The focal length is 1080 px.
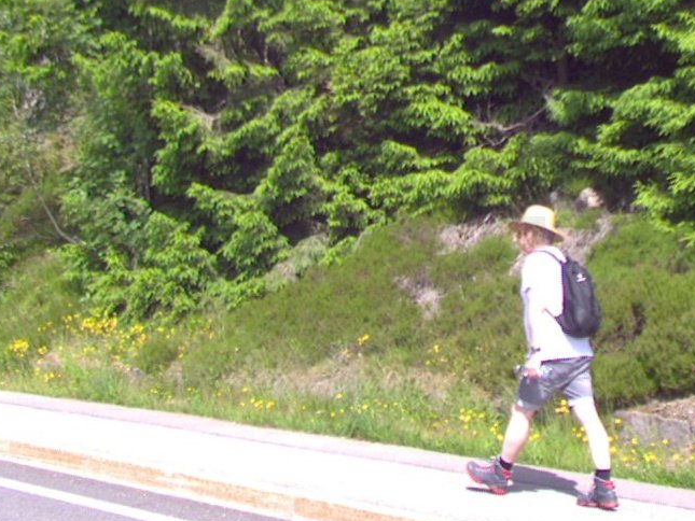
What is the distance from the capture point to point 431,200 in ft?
44.2

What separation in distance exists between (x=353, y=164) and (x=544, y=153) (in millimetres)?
2561

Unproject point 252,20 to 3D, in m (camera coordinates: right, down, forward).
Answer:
(-1.26, -3.12, 14.30)

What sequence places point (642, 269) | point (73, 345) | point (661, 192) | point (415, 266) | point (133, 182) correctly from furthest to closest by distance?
1. point (133, 182)
2. point (73, 345)
3. point (415, 266)
4. point (661, 192)
5. point (642, 269)

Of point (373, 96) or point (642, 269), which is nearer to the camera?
point (642, 269)

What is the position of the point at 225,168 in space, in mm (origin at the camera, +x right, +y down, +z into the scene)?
(-1660, -1226, 14679)

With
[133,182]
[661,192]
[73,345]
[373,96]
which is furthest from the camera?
[133,182]

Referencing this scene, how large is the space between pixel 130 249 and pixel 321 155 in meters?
3.27

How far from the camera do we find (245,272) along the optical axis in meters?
14.9

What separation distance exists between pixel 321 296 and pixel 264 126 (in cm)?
260

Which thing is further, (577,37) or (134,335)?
(134,335)

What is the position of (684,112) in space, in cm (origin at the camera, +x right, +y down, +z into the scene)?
(345, -148, 1096)

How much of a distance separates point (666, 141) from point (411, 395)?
13.4ft

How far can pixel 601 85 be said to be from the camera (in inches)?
520

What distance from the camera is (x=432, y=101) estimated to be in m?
13.6

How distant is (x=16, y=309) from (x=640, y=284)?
9997mm

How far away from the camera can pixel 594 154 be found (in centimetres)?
1240

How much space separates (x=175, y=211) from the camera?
15.8 m

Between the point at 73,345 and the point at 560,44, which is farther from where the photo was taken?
the point at 73,345

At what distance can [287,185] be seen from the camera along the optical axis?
13.8 meters

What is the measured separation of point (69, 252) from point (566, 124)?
873cm

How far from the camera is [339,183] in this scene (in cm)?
1409

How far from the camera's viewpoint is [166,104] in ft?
46.2
